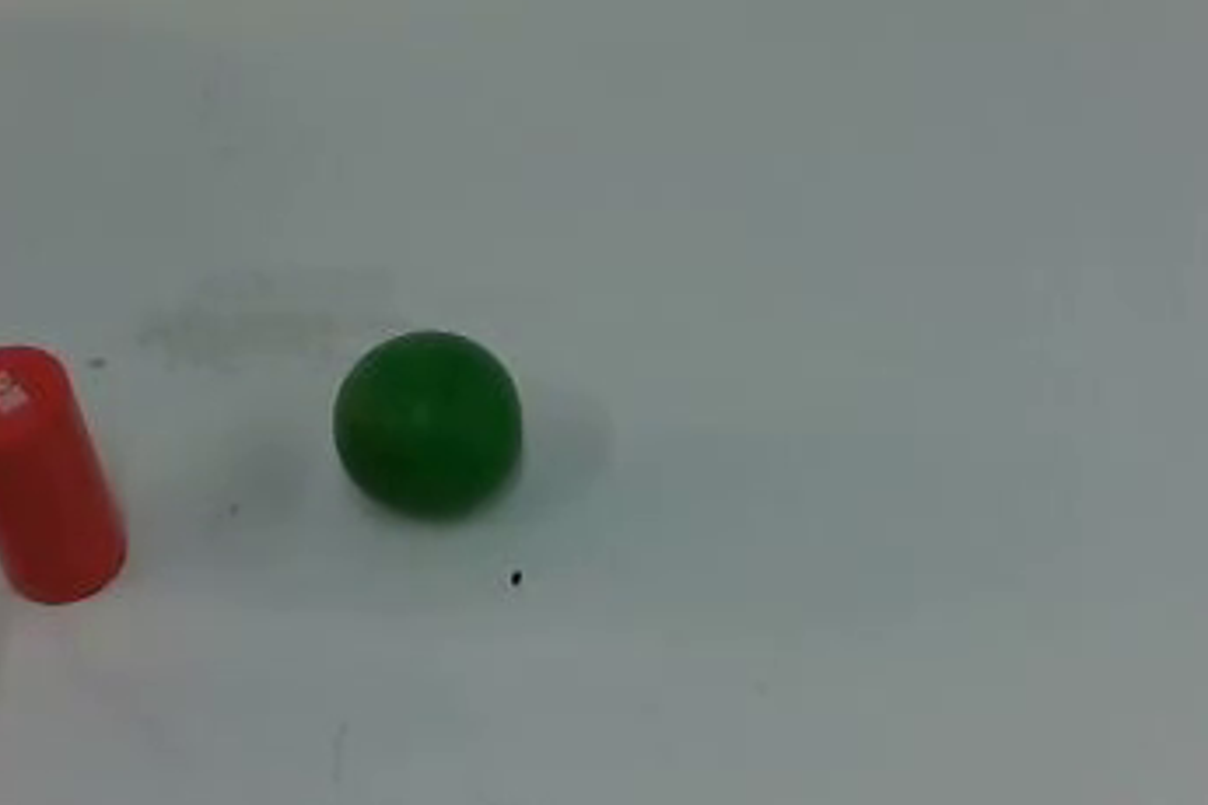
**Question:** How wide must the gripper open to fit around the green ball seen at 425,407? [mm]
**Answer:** Roughly 43 mm.

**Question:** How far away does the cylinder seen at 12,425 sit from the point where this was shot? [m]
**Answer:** Roughly 0.453 m.

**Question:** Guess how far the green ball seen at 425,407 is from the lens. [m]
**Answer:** Roughly 0.486 m.

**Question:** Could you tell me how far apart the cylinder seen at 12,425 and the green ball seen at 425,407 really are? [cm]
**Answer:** Roughly 9.1 cm.

